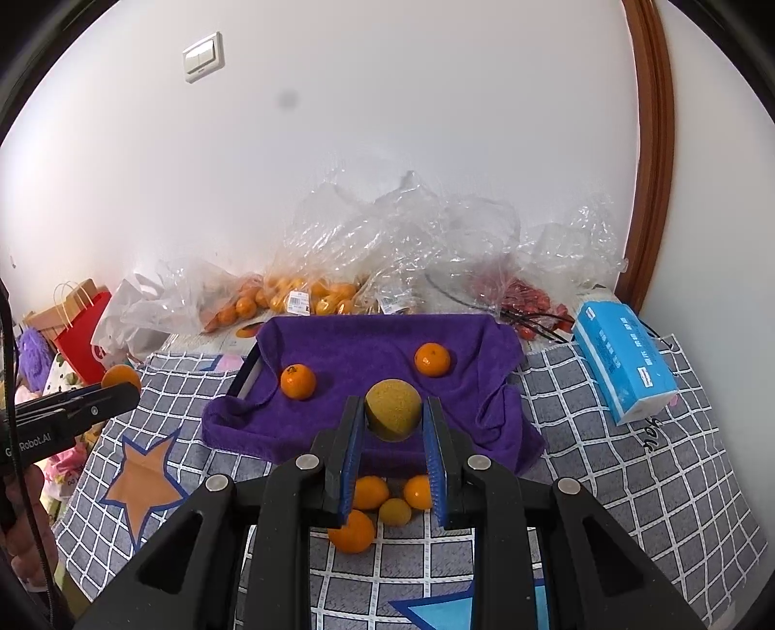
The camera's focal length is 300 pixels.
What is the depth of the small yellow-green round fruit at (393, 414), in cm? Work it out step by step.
True size ≈ 2.5 cm
Edges: (393, 379), (393, 441)
Apparent size = 441 - 379 = 62 px
Distance = focal length · true size / apparent size = 300 · 2.5 / 62 = 12.1 cm
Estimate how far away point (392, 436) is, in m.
0.111
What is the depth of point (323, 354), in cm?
40.8
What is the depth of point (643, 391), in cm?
22.4
